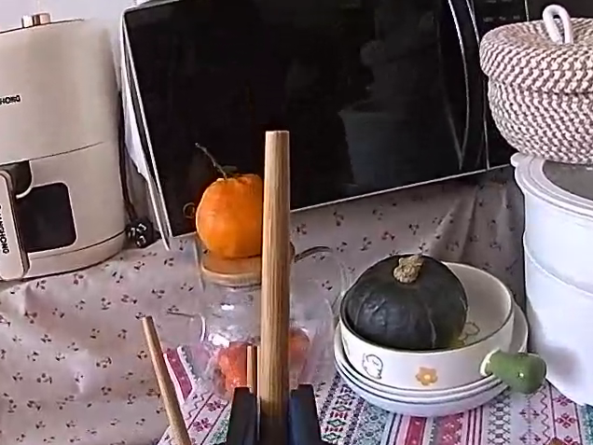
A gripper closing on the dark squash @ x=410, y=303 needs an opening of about 0.104m.
